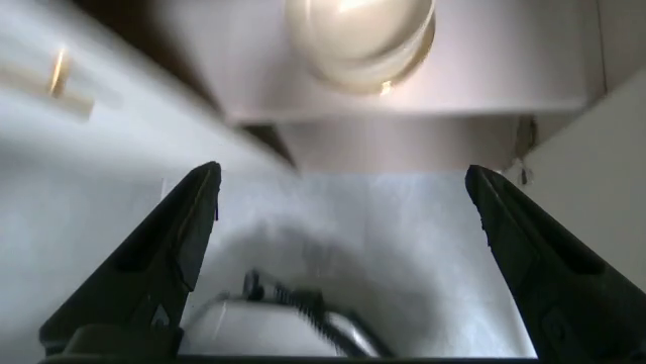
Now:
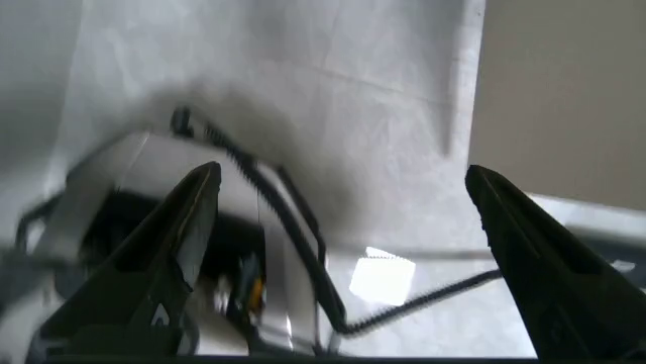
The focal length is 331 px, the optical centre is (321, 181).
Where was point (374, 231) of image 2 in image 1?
out of view
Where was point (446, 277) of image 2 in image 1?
out of view
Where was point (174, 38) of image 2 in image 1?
[223, 283]
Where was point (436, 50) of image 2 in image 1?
[476, 244]
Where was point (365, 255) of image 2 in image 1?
out of view
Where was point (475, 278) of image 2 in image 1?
out of view
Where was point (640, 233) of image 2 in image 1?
out of view
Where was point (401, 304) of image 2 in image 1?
out of view
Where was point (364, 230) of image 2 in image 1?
out of view
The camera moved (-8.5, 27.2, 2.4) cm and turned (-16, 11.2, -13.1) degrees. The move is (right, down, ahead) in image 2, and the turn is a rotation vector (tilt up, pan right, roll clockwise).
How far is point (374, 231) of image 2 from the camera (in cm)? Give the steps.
In image 1: out of view, so can't triangulate
Depth ~ 75.5 cm
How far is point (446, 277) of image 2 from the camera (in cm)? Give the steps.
In image 1: out of view, so can't triangulate
Depth ~ 75.8 cm
